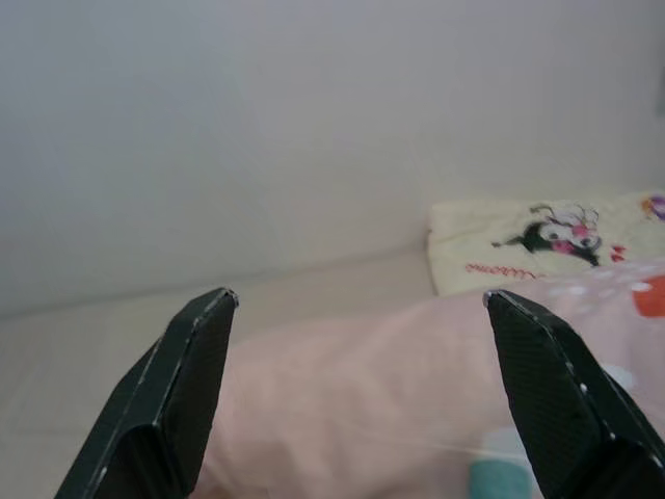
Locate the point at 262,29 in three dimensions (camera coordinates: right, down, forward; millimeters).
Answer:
(-139, -415, 800)

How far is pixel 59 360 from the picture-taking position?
83.9 centimetres

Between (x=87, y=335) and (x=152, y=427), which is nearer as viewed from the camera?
(x=152, y=427)

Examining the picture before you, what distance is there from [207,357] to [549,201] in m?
1.001

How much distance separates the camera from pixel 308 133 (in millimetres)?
868

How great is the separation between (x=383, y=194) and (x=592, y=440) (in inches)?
34.69

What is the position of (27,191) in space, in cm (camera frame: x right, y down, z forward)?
(-64.1, -11.9, 87.9)

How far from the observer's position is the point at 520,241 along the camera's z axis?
2.847ft

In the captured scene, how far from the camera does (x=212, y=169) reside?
2.894 ft

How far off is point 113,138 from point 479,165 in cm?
76.0

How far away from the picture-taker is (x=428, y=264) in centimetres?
88.9

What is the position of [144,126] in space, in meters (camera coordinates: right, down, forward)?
(-0.380, -0.244, 0.842)

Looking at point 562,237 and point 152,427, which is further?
point 562,237

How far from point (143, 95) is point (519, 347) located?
2.942 feet

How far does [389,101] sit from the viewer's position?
85.4 cm

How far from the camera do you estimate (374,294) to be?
853mm

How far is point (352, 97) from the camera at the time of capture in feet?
2.782

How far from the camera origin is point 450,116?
873 millimetres

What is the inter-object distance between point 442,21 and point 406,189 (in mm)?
332

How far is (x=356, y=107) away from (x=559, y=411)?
33.04 inches

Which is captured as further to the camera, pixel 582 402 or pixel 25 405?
pixel 25 405
